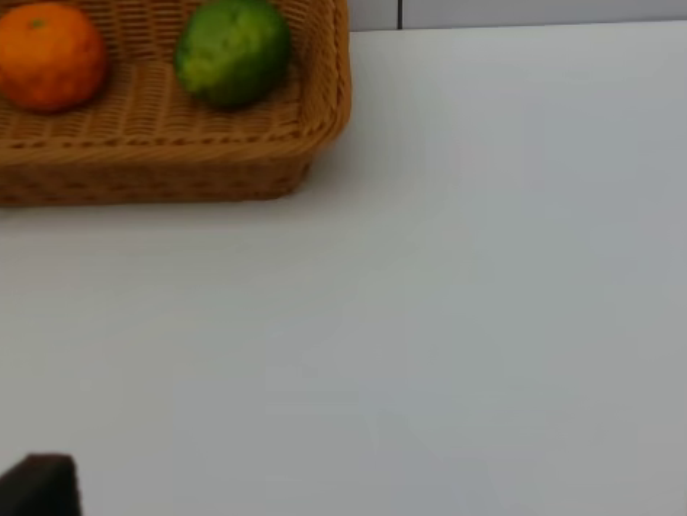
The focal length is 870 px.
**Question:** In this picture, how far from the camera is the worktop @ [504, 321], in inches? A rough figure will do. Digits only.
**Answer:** 19

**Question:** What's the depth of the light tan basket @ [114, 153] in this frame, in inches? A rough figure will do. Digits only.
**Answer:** 19

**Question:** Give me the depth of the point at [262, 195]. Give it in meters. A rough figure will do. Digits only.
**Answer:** 0.55

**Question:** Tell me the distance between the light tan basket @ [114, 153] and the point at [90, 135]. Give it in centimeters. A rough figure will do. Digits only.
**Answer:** 11

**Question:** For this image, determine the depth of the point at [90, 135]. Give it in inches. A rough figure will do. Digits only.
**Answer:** 23

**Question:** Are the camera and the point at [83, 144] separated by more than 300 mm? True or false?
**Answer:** True.

